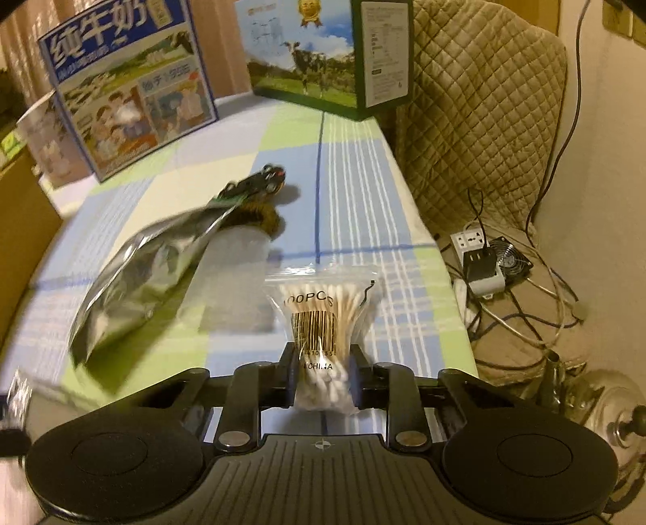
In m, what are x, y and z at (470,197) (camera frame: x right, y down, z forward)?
(0.345, -0.191, 0.626)

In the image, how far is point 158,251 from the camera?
0.607ft

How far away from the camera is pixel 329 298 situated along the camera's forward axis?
14.8cm

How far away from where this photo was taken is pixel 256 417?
65 millimetres

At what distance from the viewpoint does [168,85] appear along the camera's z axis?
339 mm

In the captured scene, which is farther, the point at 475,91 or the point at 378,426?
the point at 475,91

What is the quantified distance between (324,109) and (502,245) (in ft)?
1.535

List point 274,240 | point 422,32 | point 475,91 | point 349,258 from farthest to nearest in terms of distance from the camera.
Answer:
1. point 475,91
2. point 422,32
3. point 274,240
4. point 349,258

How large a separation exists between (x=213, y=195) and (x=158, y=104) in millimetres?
230

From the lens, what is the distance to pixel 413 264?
214 millimetres

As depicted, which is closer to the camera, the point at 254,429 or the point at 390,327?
the point at 254,429

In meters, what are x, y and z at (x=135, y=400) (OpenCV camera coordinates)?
(-0.050, 0.032, 0.065)

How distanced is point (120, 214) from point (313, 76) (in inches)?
12.50

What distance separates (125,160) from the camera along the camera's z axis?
37.5cm

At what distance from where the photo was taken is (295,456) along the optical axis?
0.053 metres

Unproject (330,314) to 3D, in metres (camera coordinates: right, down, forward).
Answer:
(0.004, 0.017, 0.142)

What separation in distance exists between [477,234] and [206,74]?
57.8cm

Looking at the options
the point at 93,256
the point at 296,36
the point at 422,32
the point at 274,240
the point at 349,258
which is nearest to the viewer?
the point at 349,258

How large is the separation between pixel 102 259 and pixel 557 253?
87.1cm

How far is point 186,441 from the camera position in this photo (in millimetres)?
53

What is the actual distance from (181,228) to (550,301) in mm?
682

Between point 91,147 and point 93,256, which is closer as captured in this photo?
point 93,256

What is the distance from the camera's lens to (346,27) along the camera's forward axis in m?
0.260
